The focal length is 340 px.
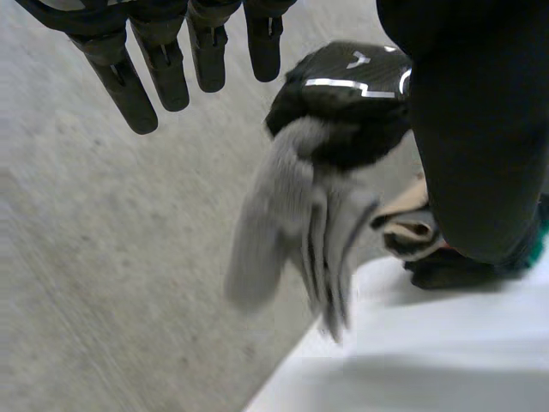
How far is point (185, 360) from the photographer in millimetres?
604

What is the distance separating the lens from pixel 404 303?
648 millimetres

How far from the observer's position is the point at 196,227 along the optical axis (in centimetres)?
69.9

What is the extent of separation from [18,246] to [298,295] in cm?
55.6

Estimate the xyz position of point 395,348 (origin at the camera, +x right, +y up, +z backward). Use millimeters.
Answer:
(194, -225, -538)

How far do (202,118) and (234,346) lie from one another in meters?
0.511

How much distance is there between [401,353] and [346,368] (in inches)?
3.84

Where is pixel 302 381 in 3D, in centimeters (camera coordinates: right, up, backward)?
(4.9, -31.4, -61.0)

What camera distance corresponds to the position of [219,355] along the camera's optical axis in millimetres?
645

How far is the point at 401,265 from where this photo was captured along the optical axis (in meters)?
0.806

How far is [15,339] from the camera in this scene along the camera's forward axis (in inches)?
18.63

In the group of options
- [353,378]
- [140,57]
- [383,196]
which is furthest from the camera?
[383,196]

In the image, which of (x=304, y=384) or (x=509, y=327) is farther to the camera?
(x=304, y=384)

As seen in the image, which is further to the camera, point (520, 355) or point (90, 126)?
point (90, 126)

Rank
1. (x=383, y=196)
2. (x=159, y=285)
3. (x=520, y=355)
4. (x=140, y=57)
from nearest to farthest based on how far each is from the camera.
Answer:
(x=520, y=355) < (x=159, y=285) < (x=140, y=57) < (x=383, y=196)

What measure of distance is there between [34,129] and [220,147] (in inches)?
14.44

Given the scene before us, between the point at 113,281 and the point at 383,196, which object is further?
the point at 383,196

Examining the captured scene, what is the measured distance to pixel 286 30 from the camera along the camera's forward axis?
1.104 metres

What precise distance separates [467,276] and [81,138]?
0.729 meters

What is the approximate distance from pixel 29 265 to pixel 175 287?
0.233 meters

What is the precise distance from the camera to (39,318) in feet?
1.627

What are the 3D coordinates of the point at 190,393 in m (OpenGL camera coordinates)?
(-0.150, -0.327, -0.592)

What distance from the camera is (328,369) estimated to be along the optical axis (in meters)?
0.597
